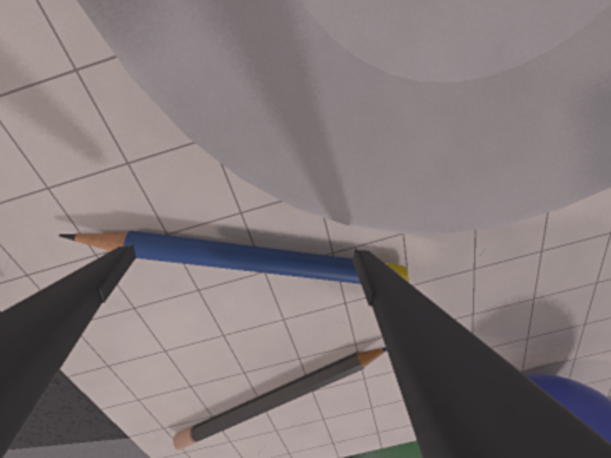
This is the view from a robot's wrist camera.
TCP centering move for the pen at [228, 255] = left 0.009 metres / down 0.013 metres
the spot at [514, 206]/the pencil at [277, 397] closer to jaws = the spot at [514, 206]
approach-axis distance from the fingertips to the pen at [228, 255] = 0.018 metres
